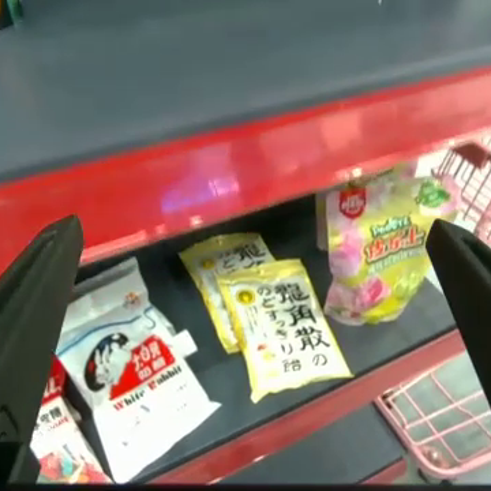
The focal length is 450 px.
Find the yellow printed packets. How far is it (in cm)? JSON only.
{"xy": [287, 334], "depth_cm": 58.0}
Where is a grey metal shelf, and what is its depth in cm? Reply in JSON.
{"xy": [198, 82], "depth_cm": 22.4}
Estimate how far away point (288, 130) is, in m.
0.21
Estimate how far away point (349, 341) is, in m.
0.61
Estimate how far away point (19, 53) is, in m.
0.26
